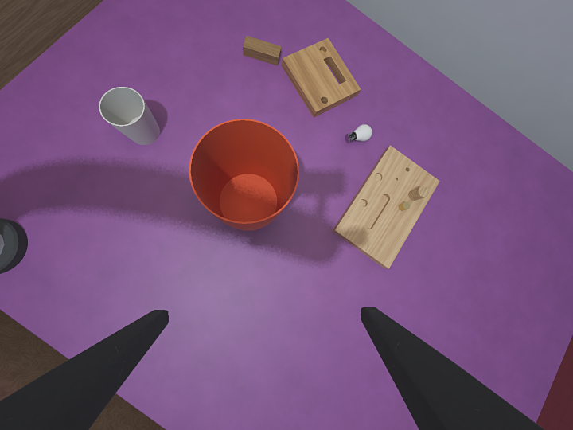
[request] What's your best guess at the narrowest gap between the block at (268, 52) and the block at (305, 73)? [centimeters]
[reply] 0.7
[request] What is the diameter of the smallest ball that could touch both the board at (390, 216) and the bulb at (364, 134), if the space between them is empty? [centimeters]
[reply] 4.1
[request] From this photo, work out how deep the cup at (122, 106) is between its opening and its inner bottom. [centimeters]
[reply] 7.3
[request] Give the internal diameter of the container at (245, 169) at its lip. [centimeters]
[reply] 12.0
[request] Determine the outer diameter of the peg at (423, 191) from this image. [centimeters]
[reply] 2.1
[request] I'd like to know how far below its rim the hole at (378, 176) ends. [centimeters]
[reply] 0.5
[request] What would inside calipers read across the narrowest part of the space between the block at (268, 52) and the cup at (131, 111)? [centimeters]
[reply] 21.6
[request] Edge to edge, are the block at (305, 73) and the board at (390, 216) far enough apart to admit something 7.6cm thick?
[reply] yes
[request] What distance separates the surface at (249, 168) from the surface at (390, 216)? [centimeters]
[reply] 27.5
